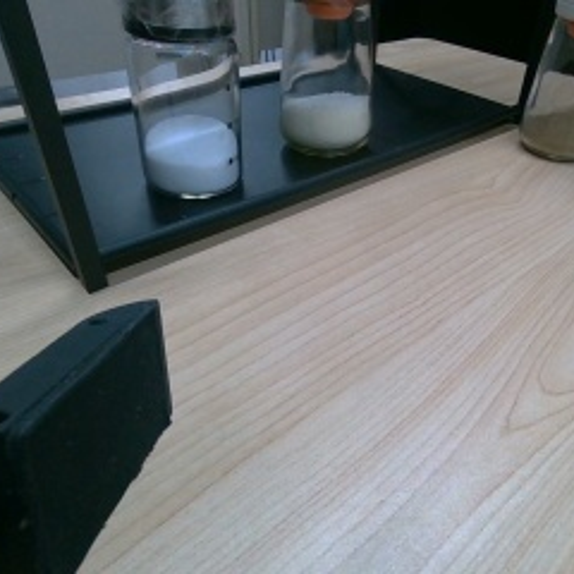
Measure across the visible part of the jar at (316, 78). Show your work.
True size: about 6.2 cm
Opposite edges: (281, 78), (371, 78)
Apparent size = 371 - 281 = 90 px
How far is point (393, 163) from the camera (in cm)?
38.1
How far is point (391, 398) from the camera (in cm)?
20.6
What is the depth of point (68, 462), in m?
0.063
